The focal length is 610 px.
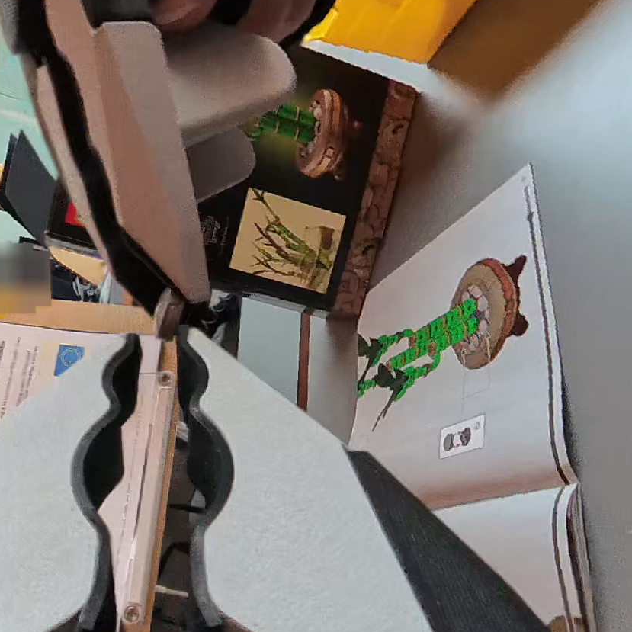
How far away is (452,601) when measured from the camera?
0.245 feet

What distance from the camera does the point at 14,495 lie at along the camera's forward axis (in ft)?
0.254

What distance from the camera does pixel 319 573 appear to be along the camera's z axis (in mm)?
75

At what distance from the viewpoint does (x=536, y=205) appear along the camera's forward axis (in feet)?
1.326

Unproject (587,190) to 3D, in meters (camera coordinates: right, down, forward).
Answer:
(0.133, -0.061, 0.377)

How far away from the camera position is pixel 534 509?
329 mm

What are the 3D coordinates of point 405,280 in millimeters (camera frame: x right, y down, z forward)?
(60, -23, 499)

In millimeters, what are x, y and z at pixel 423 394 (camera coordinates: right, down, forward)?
(66, 55, 436)

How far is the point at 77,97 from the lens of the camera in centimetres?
17.9

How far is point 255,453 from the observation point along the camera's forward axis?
0.309 ft

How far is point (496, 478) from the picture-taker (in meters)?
0.358

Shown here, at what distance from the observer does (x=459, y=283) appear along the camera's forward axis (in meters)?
0.443
